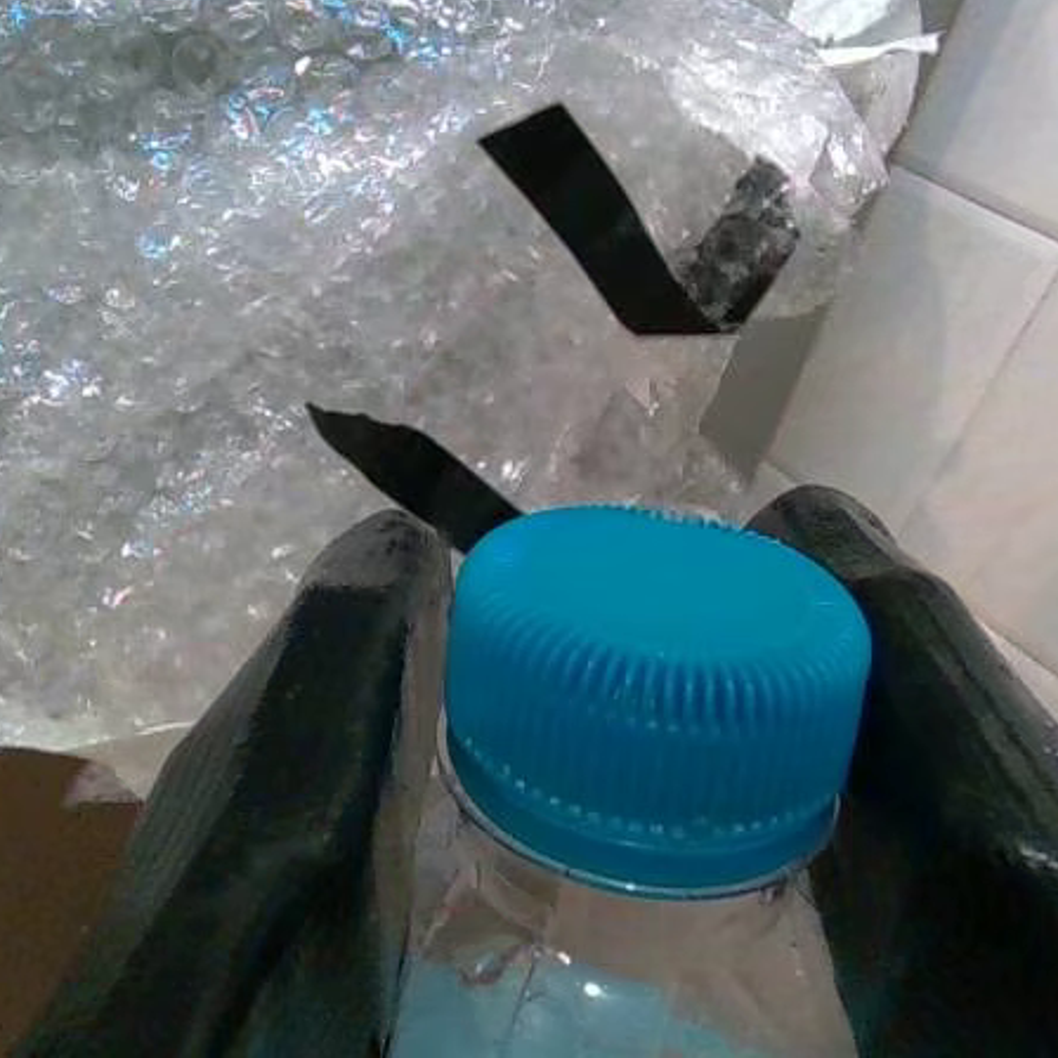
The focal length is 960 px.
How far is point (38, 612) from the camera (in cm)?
16.7
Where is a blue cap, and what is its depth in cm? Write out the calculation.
Location: (660, 669)
Opposite edges: (447, 669), (852, 736)
Size in pixels = sqrt((852 - 447)^2 + (736 - 669)^2) = 411 px
Physical size: about 2.9 cm
Distance from the camera = focal length * physical size / size in pixels = 960 * 2.9 / 411 = 6.8 cm
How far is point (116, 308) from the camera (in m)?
0.161
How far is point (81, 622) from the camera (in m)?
0.170
